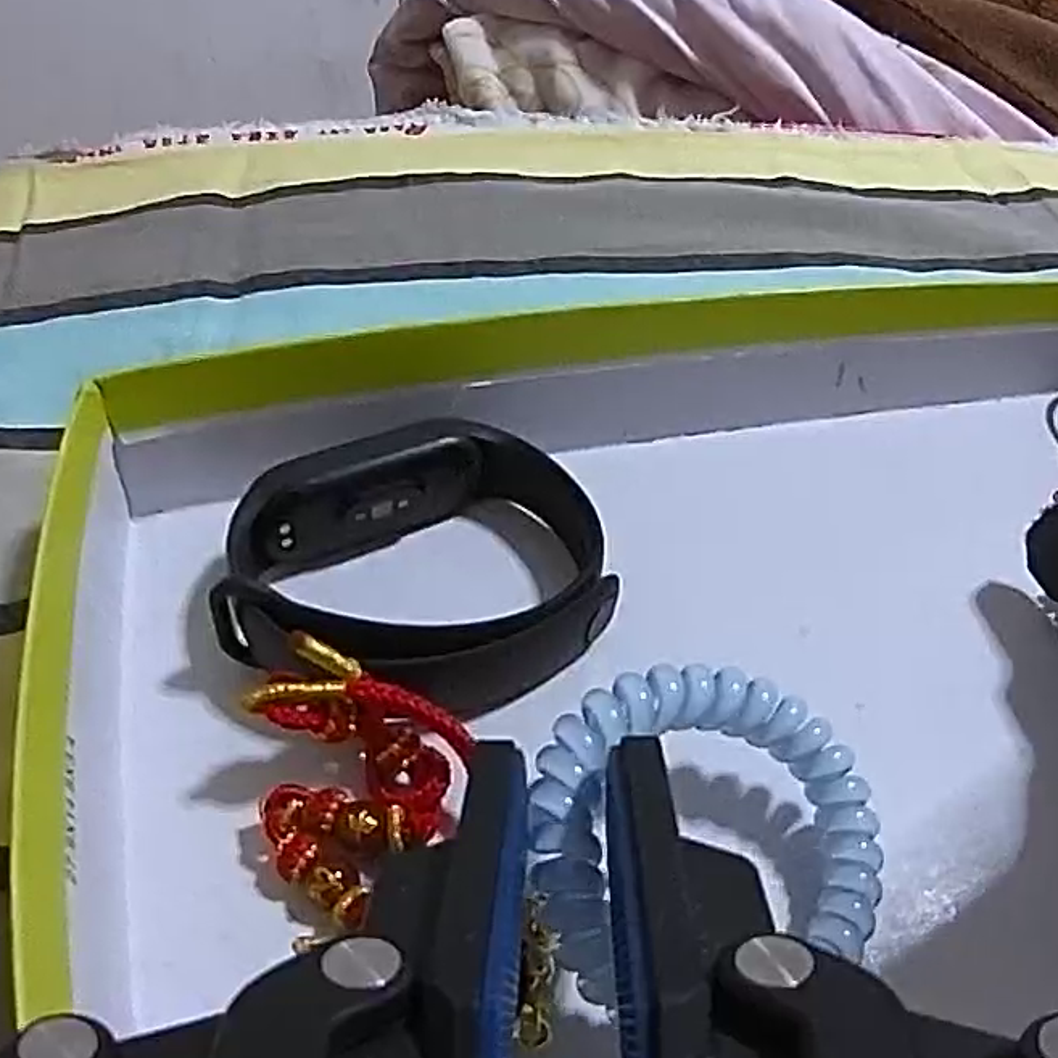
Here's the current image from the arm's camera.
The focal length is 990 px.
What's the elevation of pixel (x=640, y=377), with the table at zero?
16 mm

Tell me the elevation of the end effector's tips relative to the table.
18 mm

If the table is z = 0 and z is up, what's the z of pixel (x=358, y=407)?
18 mm

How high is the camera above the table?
134 mm

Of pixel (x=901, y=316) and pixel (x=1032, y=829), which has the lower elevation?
pixel (x=1032, y=829)

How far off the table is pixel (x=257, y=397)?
22 mm

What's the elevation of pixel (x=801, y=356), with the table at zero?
16 mm

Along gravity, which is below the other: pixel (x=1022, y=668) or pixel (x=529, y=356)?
pixel (x=1022, y=668)

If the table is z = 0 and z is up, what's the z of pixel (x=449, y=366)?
23 mm

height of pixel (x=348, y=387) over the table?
21 mm

